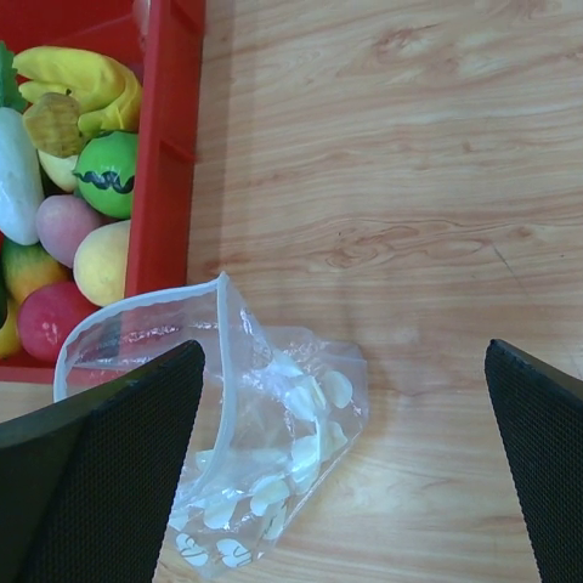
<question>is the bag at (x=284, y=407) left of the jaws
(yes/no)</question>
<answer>yes</answer>
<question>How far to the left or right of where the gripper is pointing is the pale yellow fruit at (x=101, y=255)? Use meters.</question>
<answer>left by 0.210 meters</answer>
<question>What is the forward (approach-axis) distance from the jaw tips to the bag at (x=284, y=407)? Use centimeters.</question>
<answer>7.7 centimeters</answer>
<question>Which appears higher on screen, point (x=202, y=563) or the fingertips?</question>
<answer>the fingertips</answer>
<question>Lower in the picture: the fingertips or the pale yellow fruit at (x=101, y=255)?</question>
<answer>the fingertips</answer>
